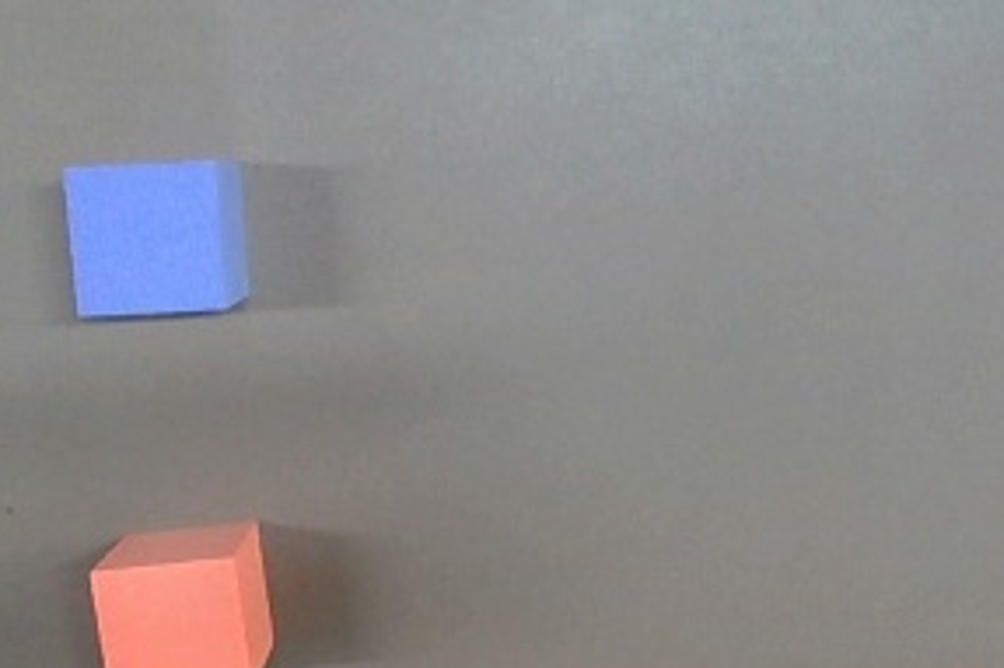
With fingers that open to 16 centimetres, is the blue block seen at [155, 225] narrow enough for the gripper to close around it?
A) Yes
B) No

A

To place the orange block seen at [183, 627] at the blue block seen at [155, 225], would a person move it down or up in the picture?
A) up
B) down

A

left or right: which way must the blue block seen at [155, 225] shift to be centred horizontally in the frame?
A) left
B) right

B

